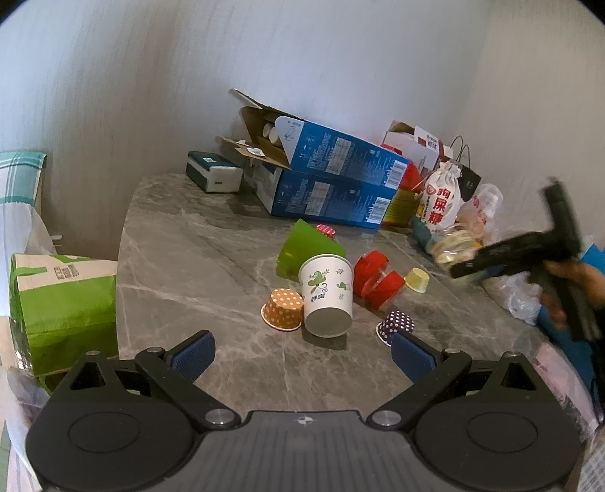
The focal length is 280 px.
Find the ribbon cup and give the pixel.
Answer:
(452,248)

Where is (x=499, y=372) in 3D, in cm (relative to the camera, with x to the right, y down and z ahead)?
(6.5, 3.4, 7.1)

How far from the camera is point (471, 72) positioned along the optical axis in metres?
0.817

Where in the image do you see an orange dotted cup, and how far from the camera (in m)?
[283, 309], 0.292 m

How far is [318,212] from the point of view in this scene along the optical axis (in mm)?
602

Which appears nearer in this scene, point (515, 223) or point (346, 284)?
point (346, 284)

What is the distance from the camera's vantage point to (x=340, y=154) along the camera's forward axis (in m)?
0.528

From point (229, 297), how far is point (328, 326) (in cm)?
11.8

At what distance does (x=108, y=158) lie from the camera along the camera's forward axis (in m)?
0.529

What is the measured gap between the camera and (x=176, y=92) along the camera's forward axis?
52.1cm

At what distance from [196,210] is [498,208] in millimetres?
680

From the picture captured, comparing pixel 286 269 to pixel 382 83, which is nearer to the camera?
pixel 286 269

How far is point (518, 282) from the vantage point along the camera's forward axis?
541 mm

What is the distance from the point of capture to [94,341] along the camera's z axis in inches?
12.34

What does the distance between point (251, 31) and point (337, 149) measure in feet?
1.294

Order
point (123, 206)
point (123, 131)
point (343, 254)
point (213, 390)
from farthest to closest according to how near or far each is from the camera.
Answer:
point (123, 206)
point (123, 131)
point (343, 254)
point (213, 390)

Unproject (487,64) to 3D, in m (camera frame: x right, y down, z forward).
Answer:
(0.794, -0.875, 0.762)

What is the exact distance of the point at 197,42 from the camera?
1.523ft

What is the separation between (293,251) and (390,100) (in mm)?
736
